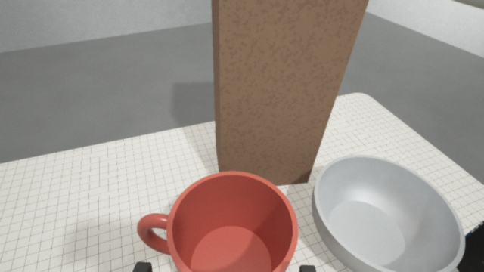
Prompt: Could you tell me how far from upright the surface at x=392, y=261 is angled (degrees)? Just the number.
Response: 90

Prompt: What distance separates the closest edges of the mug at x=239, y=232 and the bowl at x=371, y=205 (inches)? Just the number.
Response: 1.1

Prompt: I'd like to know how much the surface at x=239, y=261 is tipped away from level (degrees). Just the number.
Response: 0

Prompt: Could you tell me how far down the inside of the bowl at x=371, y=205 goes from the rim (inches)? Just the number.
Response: 1.7

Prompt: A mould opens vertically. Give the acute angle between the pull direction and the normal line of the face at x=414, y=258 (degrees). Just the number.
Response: 45

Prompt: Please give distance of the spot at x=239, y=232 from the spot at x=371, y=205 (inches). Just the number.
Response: 5.2

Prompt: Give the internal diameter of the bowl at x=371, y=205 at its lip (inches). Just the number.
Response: 4.1

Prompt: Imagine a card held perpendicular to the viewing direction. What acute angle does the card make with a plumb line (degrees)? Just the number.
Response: 42

